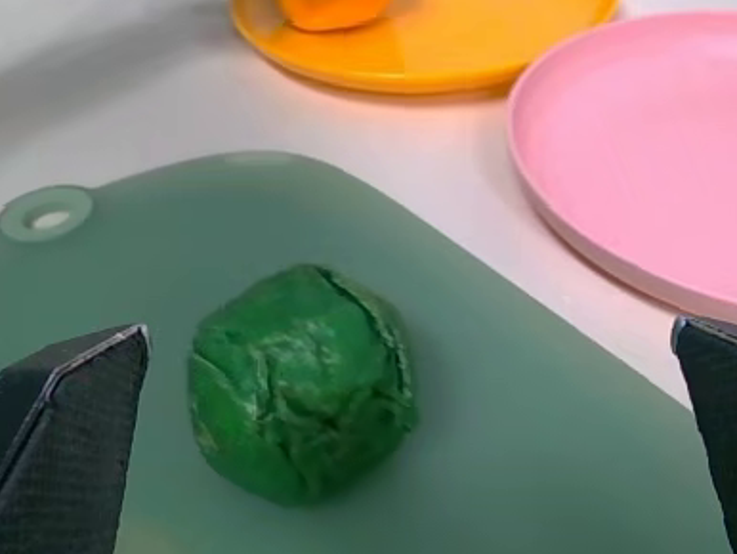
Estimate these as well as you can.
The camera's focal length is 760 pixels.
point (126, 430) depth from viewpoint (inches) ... 3.5
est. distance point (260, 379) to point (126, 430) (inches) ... 3.1
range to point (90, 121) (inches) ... 13.4
